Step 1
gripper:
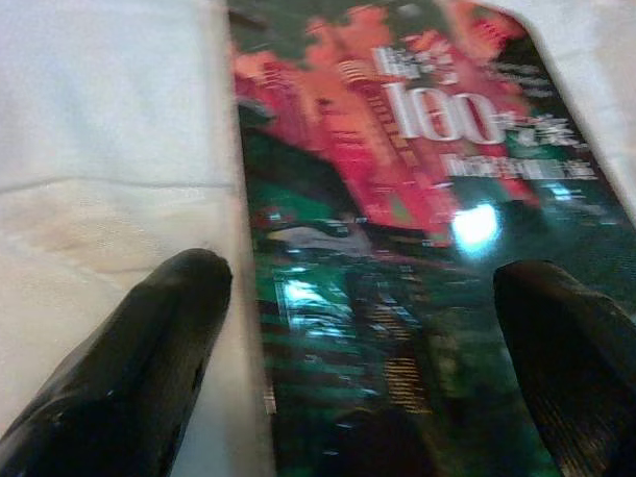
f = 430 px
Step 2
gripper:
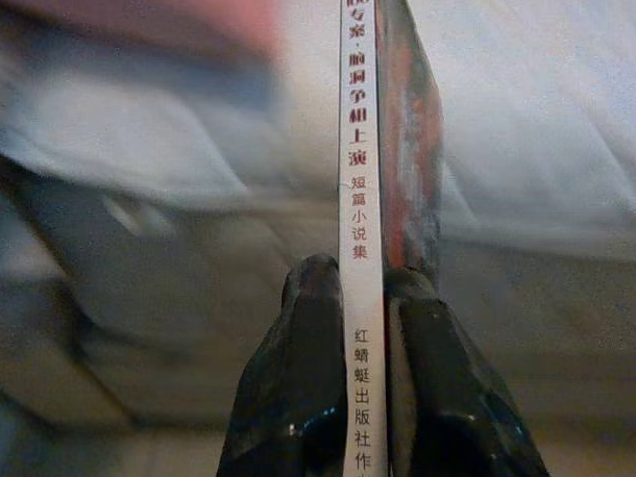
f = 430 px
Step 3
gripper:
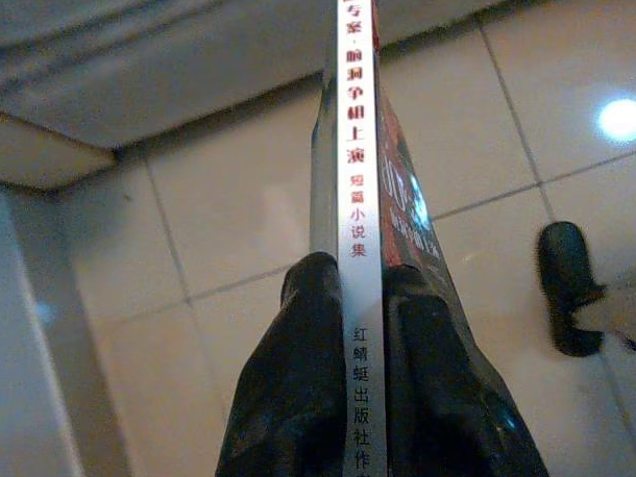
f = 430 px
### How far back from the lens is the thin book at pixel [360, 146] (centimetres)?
The depth is 9.7 cm.

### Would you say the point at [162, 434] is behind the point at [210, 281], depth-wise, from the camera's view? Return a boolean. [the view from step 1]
false

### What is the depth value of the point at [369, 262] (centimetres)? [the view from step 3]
Approximately 8.7 cm.

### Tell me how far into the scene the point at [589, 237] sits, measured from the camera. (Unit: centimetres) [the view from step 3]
Around 58.8 cm.

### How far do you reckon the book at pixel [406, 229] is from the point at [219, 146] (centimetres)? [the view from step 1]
Around 5.7 cm.

